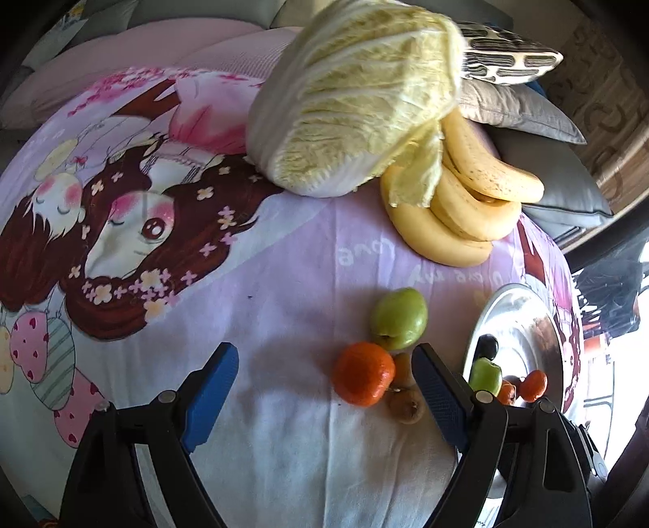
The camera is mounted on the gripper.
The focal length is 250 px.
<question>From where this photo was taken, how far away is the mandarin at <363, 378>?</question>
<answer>12.9 centimetres</answer>
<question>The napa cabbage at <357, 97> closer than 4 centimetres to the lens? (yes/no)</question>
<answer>no</answer>
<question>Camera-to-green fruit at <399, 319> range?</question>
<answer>14.9 centimetres</answer>
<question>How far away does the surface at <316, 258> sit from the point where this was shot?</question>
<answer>17.7 centimetres</answer>
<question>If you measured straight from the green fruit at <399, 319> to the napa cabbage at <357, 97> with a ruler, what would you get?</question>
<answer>12.8 centimetres</answer>
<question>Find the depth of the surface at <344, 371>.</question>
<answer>13.2 centimetres</answer>
